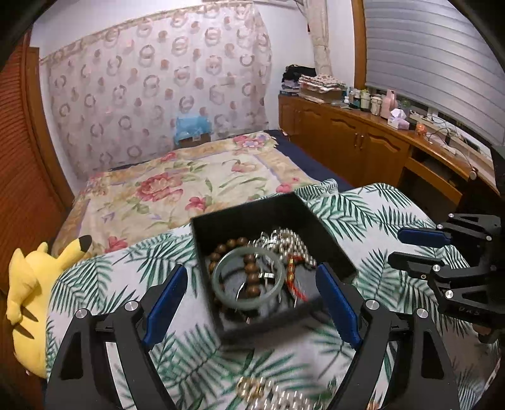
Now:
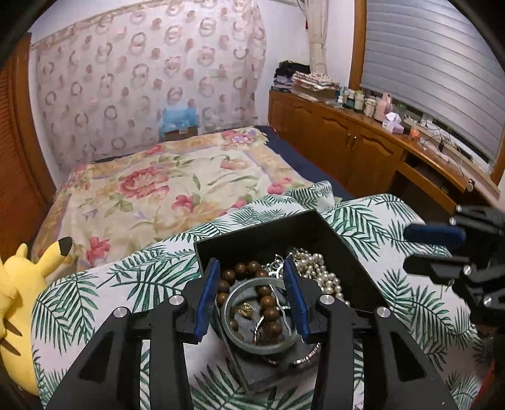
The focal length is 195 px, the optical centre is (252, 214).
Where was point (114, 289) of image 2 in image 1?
[127, 265]
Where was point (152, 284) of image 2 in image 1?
[159, 258]
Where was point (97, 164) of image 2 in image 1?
[114, 172]
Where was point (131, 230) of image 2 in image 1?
[147, 229]
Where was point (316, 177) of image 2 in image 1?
[324, 176]
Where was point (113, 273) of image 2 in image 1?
[127, 253]
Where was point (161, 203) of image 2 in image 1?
[175, 205]
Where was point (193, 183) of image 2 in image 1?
[206, 185]
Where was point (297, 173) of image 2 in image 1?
[305, 173]
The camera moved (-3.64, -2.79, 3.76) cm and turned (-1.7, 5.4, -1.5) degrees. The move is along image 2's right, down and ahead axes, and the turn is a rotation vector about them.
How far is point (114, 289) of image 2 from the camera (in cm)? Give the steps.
Match in image 1: (127, 265)
Lens distortion: too large to triangulate
Estimated depth: about 17.0 cm
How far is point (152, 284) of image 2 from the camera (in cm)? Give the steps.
Match in image 1: (159, 258)
Lens distortion: too large to triangulate
Estimated depth: about 18.4 cm
